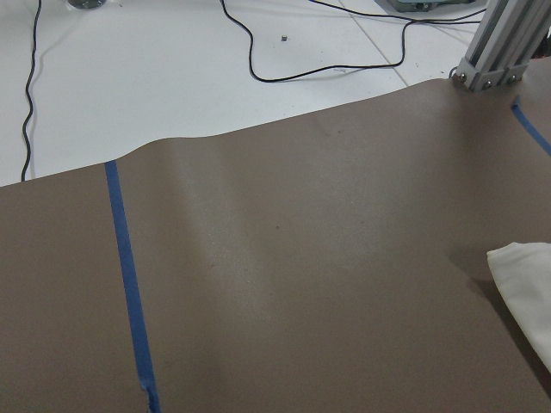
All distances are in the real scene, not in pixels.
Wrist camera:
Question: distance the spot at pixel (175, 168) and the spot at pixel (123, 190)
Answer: Around 1.9 inches.

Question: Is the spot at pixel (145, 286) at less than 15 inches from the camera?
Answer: Yes.

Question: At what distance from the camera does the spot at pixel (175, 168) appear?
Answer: Around 14.2 inches.

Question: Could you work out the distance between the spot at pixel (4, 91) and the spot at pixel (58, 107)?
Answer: Around 3.6 inches.

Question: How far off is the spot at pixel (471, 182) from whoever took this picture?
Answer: Around 14.1 inches.

